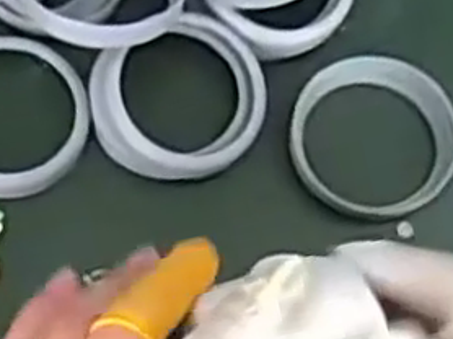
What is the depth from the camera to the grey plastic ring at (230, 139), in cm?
38.0
